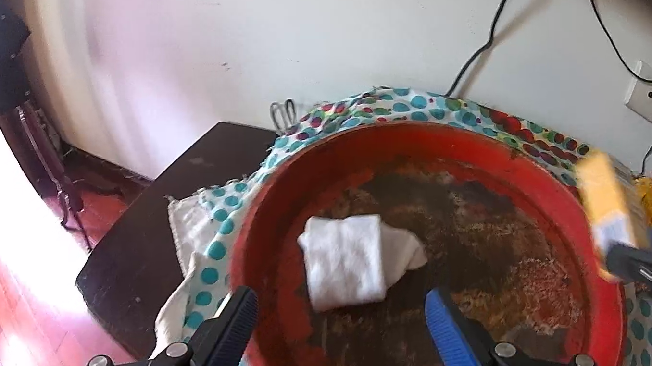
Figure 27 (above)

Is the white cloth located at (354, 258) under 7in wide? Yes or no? Yes
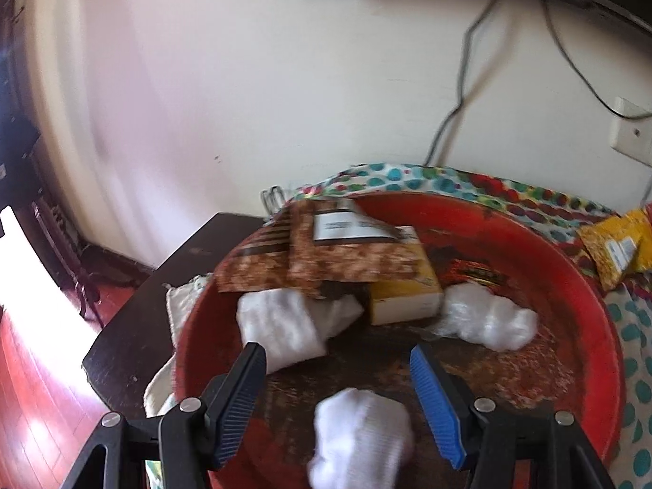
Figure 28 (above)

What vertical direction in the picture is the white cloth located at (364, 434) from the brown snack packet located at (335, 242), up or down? Down
